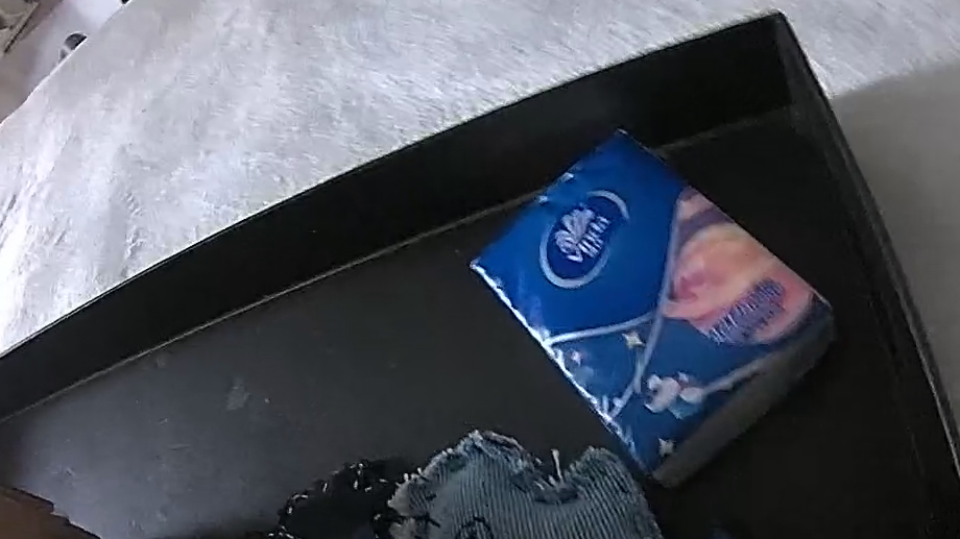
Input: Length of the straight line joining the black tray at [322, 333] and the blue tissue pack at [671, 319], in centimetres? Reply in plain English.
Output: Estimated: 10.8 cm.
Input: how wide the blue tissue pack at [671, 319] is, in centimetres? Reply in plain English.
Output: The blue tissue pack at [671, 319]: about 4.5 cm.
Input: Work out which of the blue tissue pack at [671, 319] and the black tray at [322, 333] is closer to the camera. Reply in plain English.
Output: That would be the blue tissue pack.
